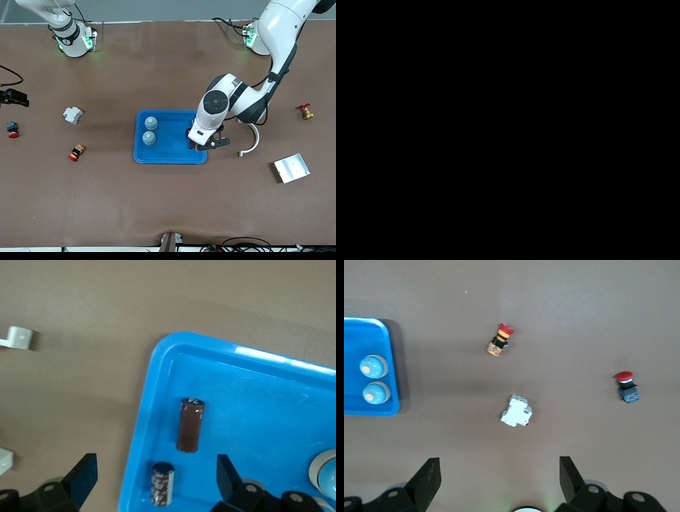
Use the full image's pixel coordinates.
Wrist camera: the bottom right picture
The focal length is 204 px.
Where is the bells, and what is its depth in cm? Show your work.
Location: (373, 366)
Edges: (374, 354), (374, 378)
Span in pixels = 378 − 354 = 24 px
Real span ≈ 6.2 cm
Distance from the camera = focal length × real span ÷ span in pixels = 204 × 6.2 ÷ 24 = 52.7 cm
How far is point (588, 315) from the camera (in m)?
0.497
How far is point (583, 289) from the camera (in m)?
0.479
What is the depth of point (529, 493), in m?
0.670
